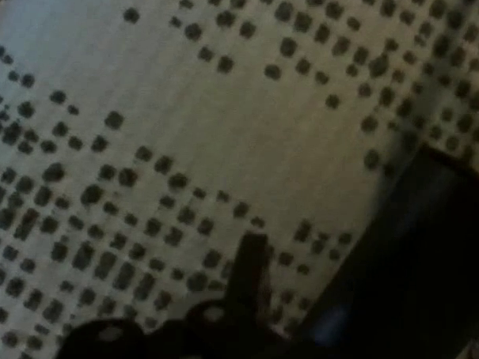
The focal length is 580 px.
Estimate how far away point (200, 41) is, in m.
0.176
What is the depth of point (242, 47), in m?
0.176
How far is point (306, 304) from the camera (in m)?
0.183
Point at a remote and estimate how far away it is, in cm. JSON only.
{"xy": [433, 255], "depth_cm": 16.9}
